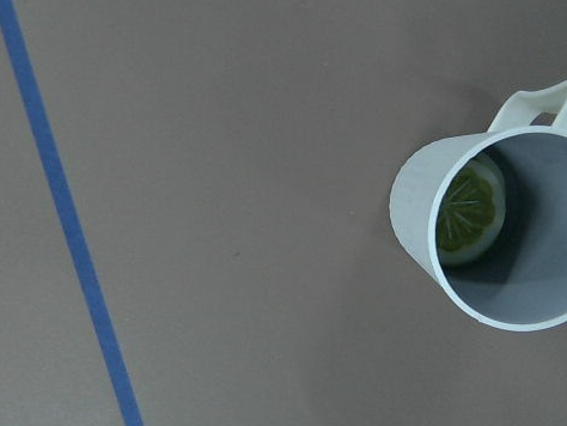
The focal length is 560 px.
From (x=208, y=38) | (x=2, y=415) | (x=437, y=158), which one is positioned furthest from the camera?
(x=2, y=415)

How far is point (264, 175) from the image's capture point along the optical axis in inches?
12.28

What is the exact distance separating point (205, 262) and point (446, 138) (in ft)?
0.499

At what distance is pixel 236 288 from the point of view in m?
0.319

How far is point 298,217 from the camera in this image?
1.033ft

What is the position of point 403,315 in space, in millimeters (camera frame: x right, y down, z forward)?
(70, 59, 322)

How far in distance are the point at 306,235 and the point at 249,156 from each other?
0.055 meters

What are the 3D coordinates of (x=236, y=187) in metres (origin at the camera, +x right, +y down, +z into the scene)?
(-0.026, -0.014, 0.313)

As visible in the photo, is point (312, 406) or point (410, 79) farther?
point (312, 406)

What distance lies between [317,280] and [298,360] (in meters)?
0.048

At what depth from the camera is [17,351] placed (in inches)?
12.69

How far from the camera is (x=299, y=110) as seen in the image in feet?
1.011

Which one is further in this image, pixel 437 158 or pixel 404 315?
pixel 404 315

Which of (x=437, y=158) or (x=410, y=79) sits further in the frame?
(x=410, y=79)

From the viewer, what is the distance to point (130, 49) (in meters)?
0.304

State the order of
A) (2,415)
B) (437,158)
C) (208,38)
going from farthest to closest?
(2,415), (208,38), (437,158)

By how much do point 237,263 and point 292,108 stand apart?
0.093m

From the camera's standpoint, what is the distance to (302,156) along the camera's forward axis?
31.1cm

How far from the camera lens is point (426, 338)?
32.4 cm

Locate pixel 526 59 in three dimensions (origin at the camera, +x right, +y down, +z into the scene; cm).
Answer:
(13.7, -8.7, 30.6)

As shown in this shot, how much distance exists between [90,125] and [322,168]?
0.129 m

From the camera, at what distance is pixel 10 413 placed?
326 millimetres

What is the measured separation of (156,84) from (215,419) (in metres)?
0.194
